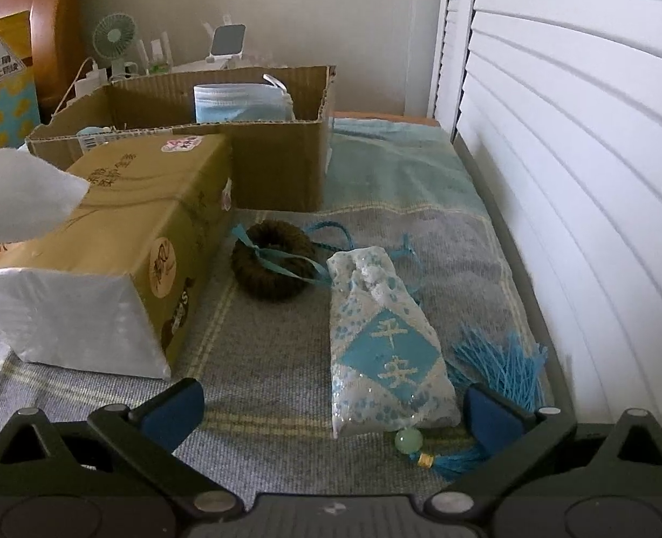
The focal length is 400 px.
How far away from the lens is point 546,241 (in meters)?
0.206

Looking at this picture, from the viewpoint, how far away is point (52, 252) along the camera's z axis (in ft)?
0.419

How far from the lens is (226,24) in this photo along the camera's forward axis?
0.810 m

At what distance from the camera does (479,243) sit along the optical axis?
225 millimetres

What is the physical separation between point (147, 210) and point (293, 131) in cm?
10.6

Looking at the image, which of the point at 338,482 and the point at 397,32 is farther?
the point at 397,32

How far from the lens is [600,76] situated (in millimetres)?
141

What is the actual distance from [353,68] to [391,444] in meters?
0.916

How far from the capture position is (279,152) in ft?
0.761

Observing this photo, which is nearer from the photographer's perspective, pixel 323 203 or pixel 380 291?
pixel 380 291

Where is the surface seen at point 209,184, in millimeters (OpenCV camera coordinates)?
(-62, -43, 195)

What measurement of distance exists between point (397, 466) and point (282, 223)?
0.133 m

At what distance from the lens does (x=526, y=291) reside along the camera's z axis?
0.723 feet

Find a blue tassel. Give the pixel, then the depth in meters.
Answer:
(500, 360), 0.161 meters

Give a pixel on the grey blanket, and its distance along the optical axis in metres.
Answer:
(268,387), 0.154 metres

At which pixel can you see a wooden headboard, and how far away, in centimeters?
[63,4], 62.3 centimeters

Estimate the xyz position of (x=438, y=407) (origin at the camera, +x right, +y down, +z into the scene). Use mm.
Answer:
(37, 47, 130)

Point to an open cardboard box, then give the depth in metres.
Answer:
(268, 160), 0.235 metres

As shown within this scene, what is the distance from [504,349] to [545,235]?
83 millimetres

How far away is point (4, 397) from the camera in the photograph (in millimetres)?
138

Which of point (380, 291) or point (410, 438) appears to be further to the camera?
point (380, 291)
